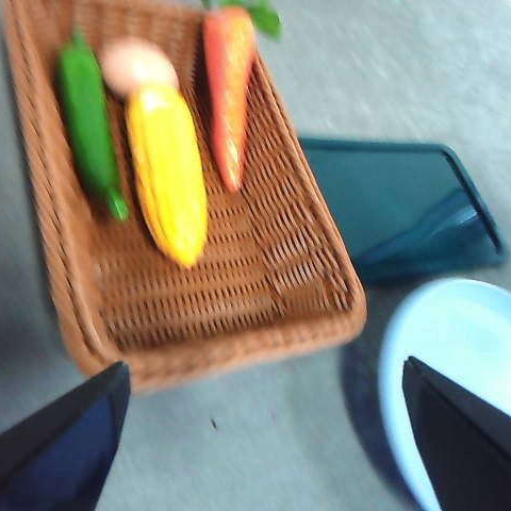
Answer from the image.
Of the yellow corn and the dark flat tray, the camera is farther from the dark flat tray.
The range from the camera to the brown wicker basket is 35.1 cm.
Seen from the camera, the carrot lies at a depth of 38.9 cm.
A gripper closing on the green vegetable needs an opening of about 2.8 cm.
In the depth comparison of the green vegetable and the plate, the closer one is the green vegetable.
